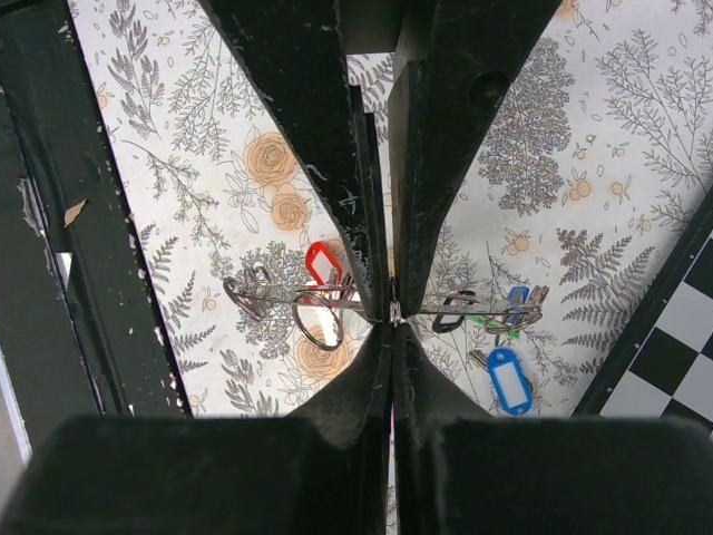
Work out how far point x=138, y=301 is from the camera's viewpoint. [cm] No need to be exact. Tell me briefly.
Roughly 37cm.
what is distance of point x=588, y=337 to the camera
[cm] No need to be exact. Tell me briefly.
I'd estimate 33cm.
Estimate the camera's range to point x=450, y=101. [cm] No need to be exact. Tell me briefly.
Maybe 9cm.
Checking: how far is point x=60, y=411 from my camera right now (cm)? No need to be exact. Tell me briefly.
Somewhere near 38cm.
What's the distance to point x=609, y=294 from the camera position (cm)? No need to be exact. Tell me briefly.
33cm or so.
